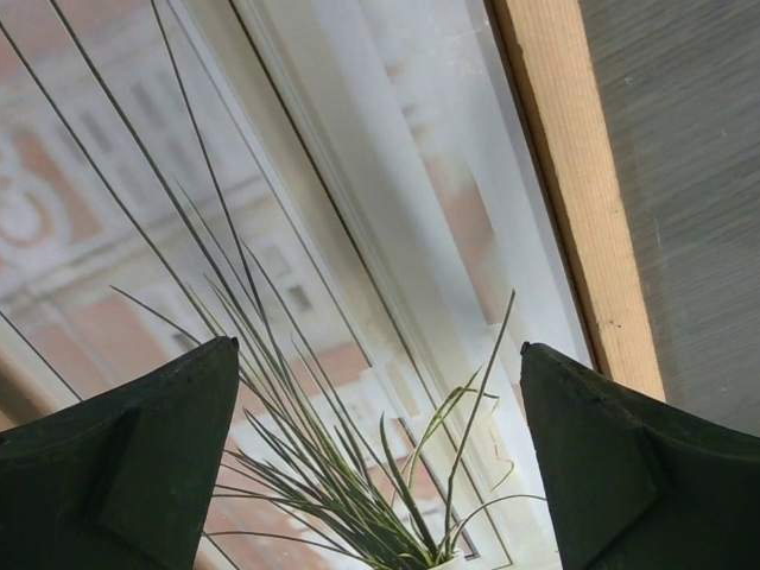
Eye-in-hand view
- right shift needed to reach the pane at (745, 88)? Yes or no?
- yes
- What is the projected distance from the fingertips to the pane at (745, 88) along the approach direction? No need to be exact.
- approximately 0.05 meters
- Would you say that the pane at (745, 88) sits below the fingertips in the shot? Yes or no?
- no
